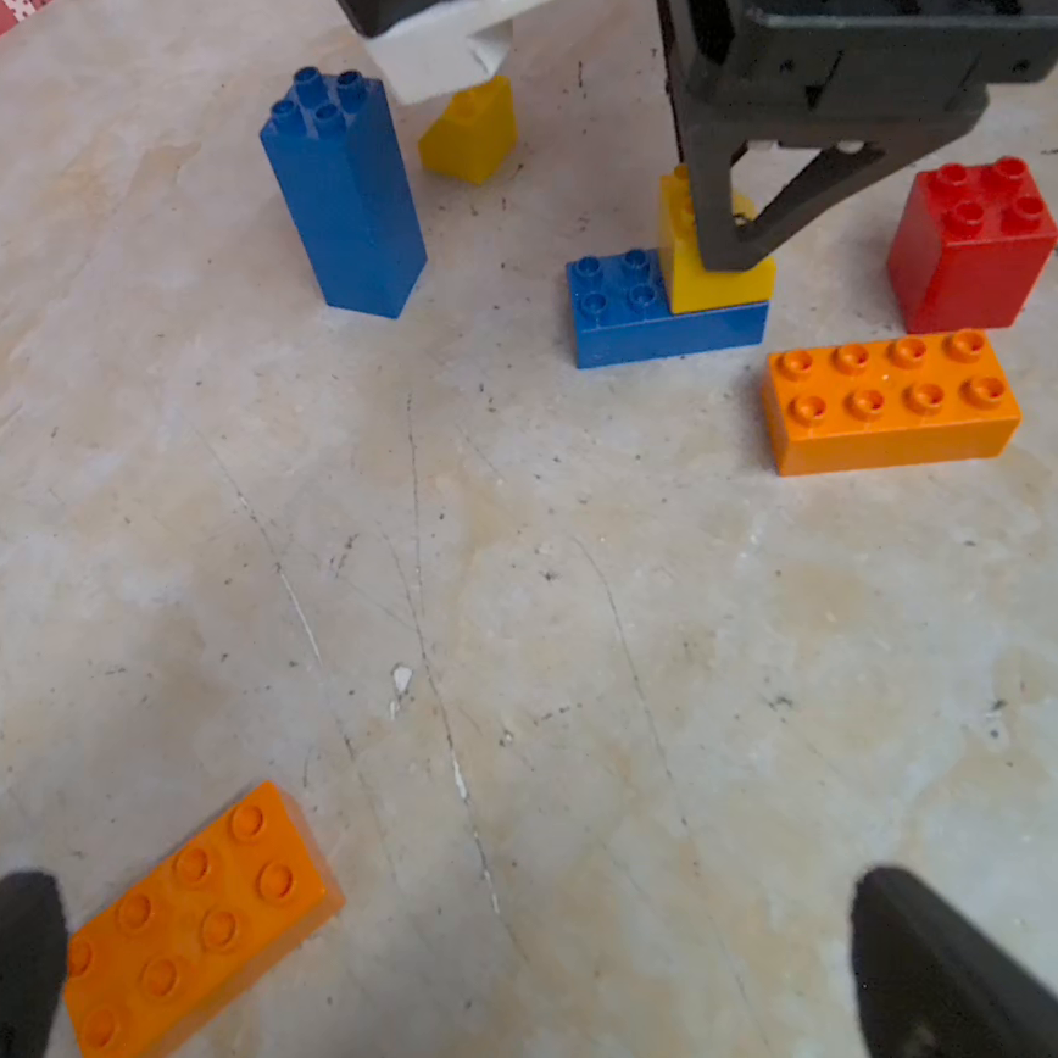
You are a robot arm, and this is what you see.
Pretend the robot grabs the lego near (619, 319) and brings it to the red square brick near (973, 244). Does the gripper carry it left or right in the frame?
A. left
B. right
B
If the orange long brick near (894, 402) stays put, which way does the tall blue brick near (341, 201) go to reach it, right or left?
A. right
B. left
A
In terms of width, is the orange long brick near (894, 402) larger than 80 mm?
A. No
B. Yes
A
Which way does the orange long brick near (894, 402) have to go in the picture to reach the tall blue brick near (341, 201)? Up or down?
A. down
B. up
B
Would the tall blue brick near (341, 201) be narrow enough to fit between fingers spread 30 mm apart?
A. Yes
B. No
B
